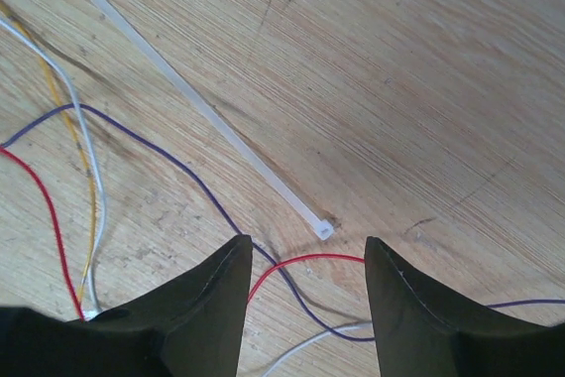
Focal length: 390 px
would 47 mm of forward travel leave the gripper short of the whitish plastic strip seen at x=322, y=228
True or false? false
